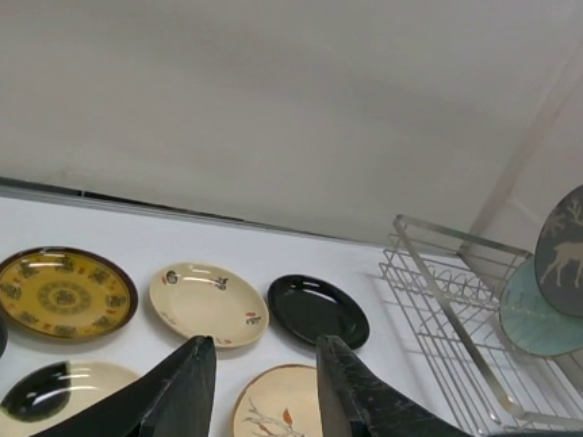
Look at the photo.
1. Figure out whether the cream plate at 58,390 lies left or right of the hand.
left
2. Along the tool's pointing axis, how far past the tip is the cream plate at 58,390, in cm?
around 14.6 centimetres
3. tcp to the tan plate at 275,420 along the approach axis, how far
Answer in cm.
around 15.5 centimetres
